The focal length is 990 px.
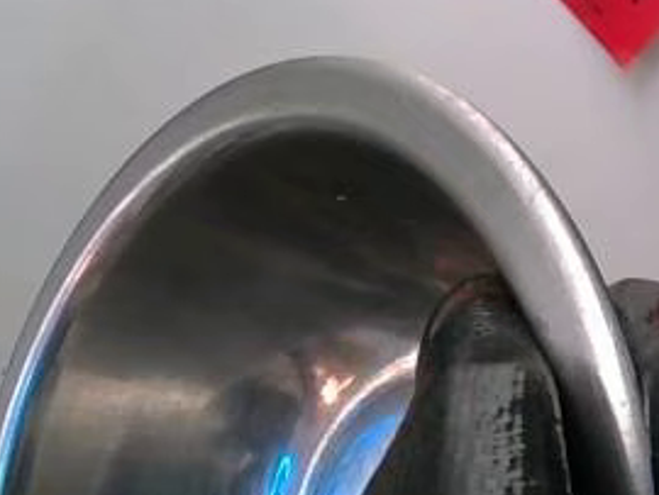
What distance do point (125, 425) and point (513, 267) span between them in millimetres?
98

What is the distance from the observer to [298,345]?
0.518 ft

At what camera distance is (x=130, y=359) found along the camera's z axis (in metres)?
0.160

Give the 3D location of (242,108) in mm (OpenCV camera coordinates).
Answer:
(-11, -17, 127)

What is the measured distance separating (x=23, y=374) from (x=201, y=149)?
0.051 m

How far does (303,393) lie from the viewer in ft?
0.530

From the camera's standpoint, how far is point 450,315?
0.275 feet

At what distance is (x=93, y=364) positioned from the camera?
159mm

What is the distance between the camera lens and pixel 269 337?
0.158 m

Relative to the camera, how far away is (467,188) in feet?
0.292

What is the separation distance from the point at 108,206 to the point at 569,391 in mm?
93

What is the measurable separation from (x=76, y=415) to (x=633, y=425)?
0.111 m

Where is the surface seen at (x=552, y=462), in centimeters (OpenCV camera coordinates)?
(1.5, 1.5, 6.4)

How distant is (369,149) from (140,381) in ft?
0.239

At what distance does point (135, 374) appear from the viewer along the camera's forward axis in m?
0.161

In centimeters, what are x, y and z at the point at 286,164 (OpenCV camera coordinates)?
(-0.5, -1.0, 12.7)

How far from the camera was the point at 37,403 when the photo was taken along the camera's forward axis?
0.159 m
